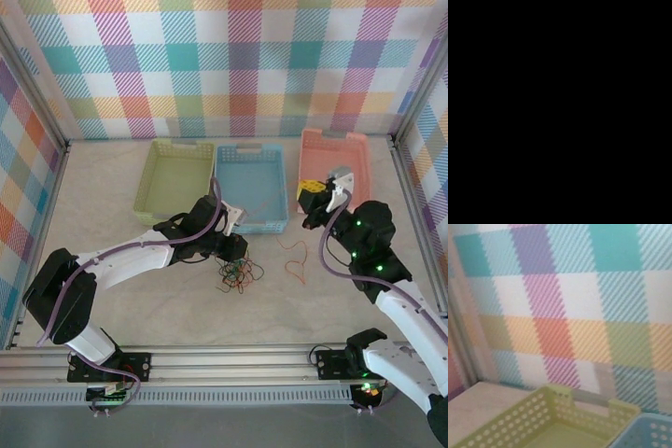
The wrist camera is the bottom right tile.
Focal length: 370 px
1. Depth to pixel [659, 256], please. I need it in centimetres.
Close to 56.0 cm.
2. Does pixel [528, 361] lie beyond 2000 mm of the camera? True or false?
false
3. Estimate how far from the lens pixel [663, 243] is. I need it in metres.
It's about 0.548 m away.
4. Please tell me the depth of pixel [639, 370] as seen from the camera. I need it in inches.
Approximately 26.2 in.
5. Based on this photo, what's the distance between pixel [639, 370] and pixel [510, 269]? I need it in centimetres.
It's about 32.4 cm.
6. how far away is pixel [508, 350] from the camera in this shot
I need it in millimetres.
877 mm, roughly.
